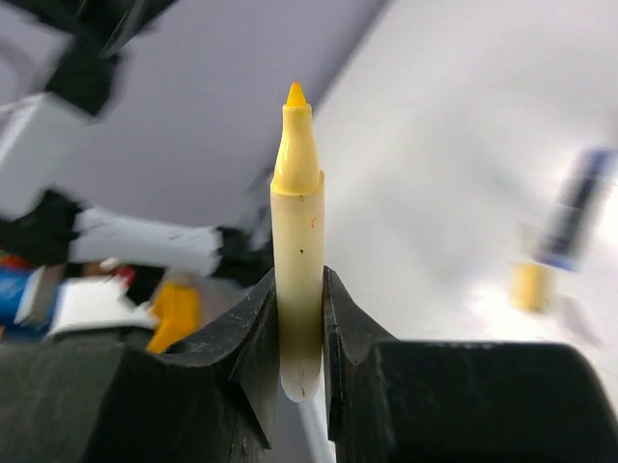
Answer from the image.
(1) distance camera the spot at (311, 60)
Give it in cm.
Solution: It's about 76.0 cm away.
(2) What's the camera's distance to the spot at (73, 186) in cm?
Solution: Looks like 79.4 cm.
(3) At what distance from the camera does the spot at (49, 221) appear in cm?
Solution: 48.1 cm, roughly.
(4) Quick one: depth of the spot at (198, 177) in cm?
Solution: Roughly 86.8 cm.
